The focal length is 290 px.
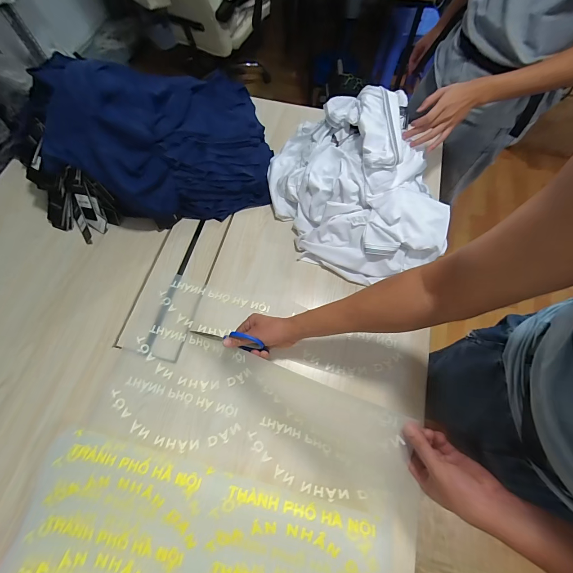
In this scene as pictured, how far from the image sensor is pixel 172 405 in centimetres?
59.6

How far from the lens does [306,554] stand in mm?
460

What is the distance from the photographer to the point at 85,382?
0.62 meters

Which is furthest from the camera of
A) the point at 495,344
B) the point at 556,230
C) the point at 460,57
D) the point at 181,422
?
the point at 460,57

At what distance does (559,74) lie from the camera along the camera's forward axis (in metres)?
0.58

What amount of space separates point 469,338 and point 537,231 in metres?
0.34

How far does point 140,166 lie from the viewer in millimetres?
650

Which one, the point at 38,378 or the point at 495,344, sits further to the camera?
the point at 38,378

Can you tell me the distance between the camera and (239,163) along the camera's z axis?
2.501ft

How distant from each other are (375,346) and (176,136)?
67.0cm

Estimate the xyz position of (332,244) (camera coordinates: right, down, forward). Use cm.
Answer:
(10.8, -9.8, 69.6)

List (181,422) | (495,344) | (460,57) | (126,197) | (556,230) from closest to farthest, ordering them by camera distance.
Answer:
(556,230) → (495,344) → (181,422) → (126,197) → (460,57)

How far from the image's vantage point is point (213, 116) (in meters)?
0.75

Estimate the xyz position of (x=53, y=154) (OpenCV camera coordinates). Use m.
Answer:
(-0.491, -0.279, 0.621)

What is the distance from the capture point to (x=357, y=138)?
0.69 metres

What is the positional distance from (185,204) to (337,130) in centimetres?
41.6

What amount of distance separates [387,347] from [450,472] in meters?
0.28

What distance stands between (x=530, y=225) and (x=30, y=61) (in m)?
2.50

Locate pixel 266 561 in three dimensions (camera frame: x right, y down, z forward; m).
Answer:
(-0.031, 0.435, 0.466)

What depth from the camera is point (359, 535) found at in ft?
1.51

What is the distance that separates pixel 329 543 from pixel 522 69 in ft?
3.15

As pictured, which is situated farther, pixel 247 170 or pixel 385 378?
pixel 247 170
